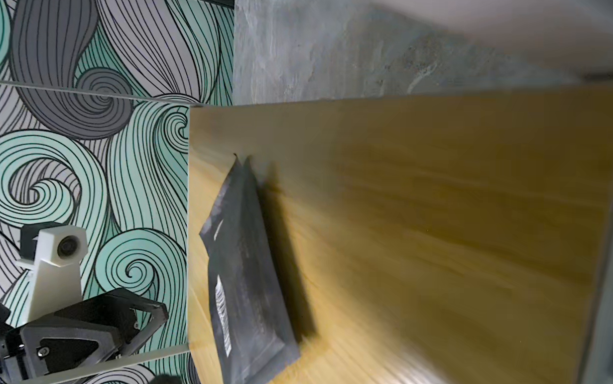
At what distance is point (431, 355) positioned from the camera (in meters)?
0.07

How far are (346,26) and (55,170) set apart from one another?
0.59 meters

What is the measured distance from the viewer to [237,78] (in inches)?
25.97

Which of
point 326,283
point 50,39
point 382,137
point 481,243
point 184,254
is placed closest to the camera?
point 481,243

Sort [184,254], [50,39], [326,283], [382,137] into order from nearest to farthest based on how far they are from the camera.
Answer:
[382,137]
[326,283]
[50,39]
[184,254]

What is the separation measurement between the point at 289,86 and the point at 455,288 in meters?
0.42

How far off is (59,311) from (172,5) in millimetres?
563

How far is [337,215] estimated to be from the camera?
10.2 centimetres

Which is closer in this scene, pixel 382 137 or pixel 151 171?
pixel 382 137

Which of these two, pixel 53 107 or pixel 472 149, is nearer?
pixel 472 149

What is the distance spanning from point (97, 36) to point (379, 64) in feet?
1.90

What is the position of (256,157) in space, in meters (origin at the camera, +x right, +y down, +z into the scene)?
(-0.022, -0.015, 0.158)

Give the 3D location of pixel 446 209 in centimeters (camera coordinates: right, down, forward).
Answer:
(3.0, 0.3, 6.9)

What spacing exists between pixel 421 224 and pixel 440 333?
22mm

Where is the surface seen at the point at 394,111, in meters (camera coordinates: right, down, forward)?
(0.023, -0.019, 0.083)

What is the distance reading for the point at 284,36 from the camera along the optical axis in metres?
0.47

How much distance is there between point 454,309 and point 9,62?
2.531ft

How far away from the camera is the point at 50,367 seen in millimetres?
311

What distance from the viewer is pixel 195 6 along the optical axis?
2.299 ft

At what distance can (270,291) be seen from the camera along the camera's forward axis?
125 mm

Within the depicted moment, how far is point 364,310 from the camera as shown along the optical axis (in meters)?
0.09

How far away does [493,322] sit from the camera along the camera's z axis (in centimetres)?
6.0

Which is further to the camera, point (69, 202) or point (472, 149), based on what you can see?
point (69, 202)
